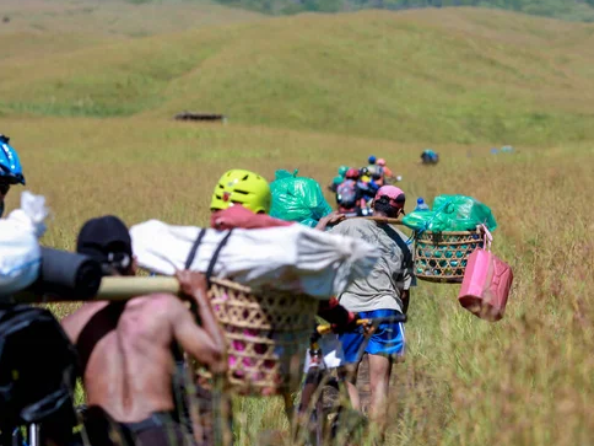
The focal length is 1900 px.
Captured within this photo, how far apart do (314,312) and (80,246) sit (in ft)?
3.01

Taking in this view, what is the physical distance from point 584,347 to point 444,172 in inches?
1784

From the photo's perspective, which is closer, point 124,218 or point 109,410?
point 109,410

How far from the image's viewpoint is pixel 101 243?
7.05 meters

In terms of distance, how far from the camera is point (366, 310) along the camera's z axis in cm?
1321

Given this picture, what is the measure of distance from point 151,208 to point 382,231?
865 inches

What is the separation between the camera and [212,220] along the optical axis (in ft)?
24.1

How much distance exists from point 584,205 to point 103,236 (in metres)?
18.2

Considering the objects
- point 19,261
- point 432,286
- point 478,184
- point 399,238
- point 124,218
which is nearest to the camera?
point 19,261

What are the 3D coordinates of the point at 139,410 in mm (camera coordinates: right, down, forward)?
(-583, 694, 7045)

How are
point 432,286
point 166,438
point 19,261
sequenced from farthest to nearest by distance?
point 432,286 → point 166,438 → point 19,261

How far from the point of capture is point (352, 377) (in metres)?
12.6

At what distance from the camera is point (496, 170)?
49346mm

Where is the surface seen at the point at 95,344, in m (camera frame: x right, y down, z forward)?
(-0.77, 0.47, 7.31)

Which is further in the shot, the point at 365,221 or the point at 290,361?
the point at 365,221

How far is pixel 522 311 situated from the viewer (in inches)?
485

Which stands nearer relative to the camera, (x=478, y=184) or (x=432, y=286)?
(x=432, y=286)

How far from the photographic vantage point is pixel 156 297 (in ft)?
22.8

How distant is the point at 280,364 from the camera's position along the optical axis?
22.1 ft

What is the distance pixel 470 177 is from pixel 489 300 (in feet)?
111

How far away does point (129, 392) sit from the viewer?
7103 millimetres

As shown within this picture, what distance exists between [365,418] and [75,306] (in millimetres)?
5218

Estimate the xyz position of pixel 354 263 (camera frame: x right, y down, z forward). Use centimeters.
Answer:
(21, 15, 695)
